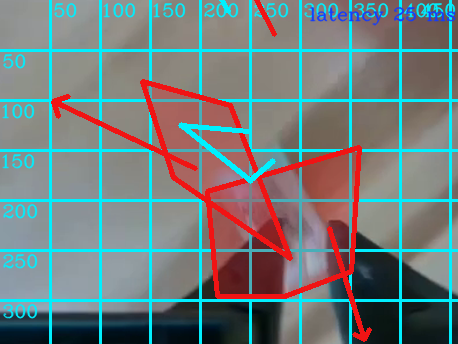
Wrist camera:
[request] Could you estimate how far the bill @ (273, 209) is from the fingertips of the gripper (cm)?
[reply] Estimated at 5.7 cm.
